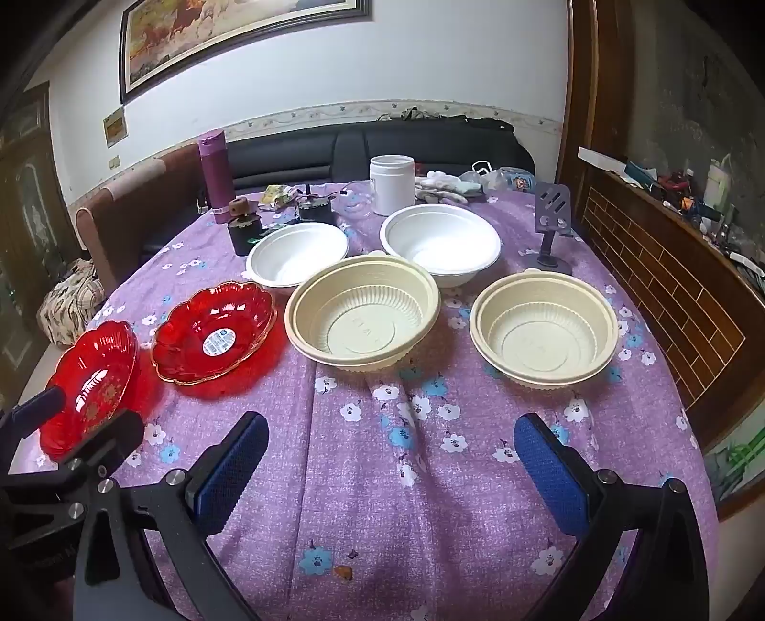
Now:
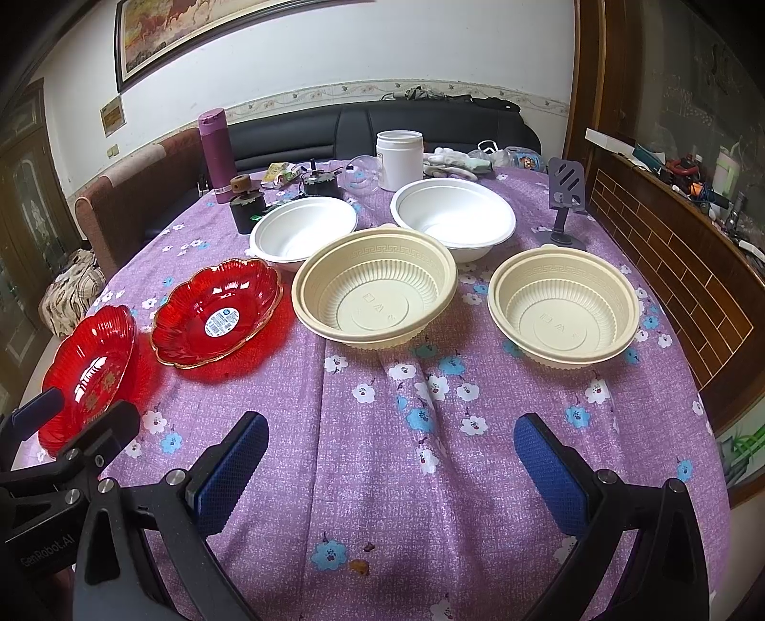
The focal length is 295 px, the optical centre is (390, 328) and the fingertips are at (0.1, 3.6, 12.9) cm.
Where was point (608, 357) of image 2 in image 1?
[586, 377]
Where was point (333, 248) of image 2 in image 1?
[324, 274]
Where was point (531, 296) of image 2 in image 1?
[514, 319]
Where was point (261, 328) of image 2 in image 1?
[256, 349]
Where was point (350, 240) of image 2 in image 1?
[340, 267]
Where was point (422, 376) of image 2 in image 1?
[405, 397]
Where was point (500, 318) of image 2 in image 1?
[480, 342]
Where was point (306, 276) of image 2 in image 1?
[298, 301]
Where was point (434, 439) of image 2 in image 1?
[414, 456]
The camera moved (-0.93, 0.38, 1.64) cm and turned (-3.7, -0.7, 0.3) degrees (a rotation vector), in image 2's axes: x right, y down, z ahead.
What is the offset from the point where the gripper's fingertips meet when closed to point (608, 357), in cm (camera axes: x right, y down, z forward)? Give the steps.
Same point in image 1: (586, 377)
Lens distortion: too large to triangulate
Estimated depth: about 17.6 cm
Right of the camera: about 16.3 cm
Down from the camera: about 2.1 cm
Offset = (right, down, depth) - fingertips = (16.3, 2.1, 17.6) - (0.1, 3.6, 12.9) = (16.2, -1.5, 4.7) cm
Is that point where the fingertips would close? no
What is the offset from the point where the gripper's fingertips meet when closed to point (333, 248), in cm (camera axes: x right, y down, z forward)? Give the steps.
Same point in image 1: (324, 274)
Lens distortion: small
Corrected for the turn = (324, 274) rotated by (3.7, 0.7, -0.3) degrees = (327, 255)
Shift in y = 255 - 248 = 7 px, too small to triangulate
Estimated depth: about 29.6 cm
Right of the camera: about -6.0 cm
Down from the camera: about -8.4 cm
Offset = (right, down, depth) - fingertips = (-6.0, -8.4, 29.6) - (0.1, 3.6, 12.9) = (-6.1, -12.0, 16.7) cm
Is that point where the fingertips would close? no
